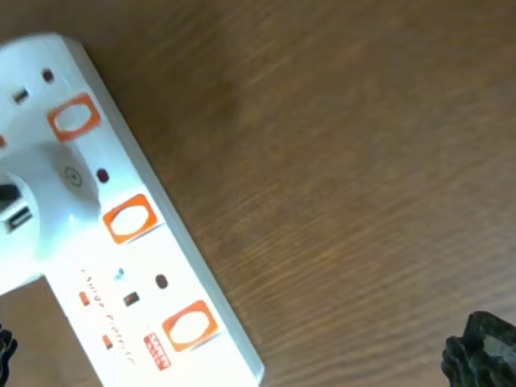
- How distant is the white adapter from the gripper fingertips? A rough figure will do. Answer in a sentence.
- The Euclidean distance from the gripper fingertips to the white adapter is 5 inches.
